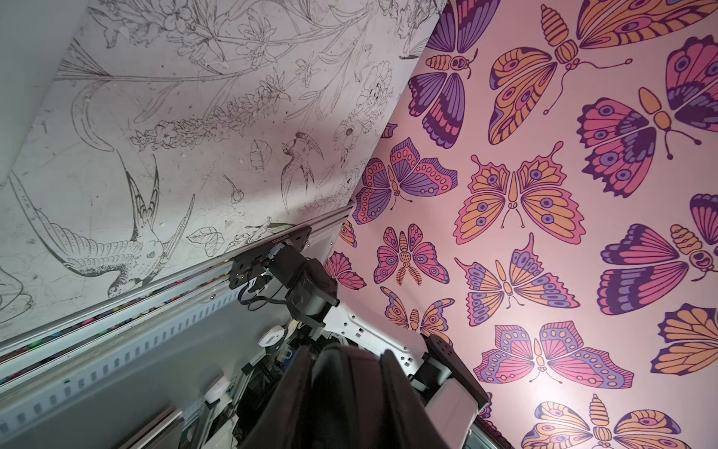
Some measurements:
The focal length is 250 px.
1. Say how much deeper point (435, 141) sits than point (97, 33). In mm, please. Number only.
448
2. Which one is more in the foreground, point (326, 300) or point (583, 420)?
point (326, 300)
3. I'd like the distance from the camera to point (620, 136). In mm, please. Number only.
449
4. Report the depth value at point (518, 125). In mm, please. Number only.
516
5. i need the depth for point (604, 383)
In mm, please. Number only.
533
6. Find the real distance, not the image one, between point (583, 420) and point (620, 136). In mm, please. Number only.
575
